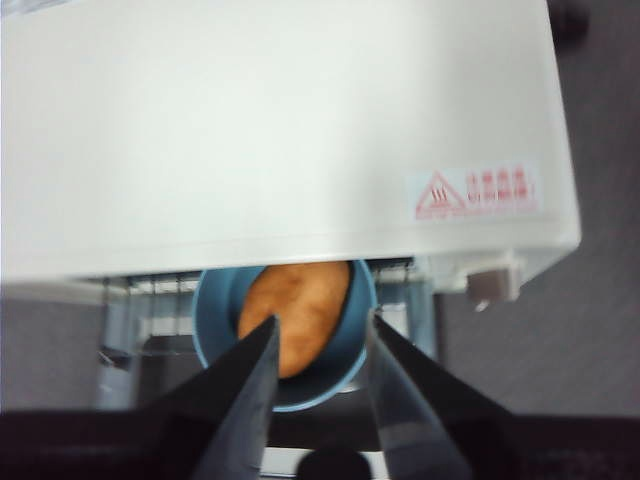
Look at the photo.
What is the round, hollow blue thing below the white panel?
A blue bowl

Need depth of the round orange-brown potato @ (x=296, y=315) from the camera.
27.2 cm

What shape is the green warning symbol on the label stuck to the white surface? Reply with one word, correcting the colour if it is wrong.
Red

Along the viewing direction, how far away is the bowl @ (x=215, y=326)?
30.0 cm

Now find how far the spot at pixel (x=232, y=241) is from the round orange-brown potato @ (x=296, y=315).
7.2 cm

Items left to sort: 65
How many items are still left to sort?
65 items

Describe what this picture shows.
A gripper reaches toward a blue bowl holding an orange-brown item, partly under a white appliance with a red warning label.

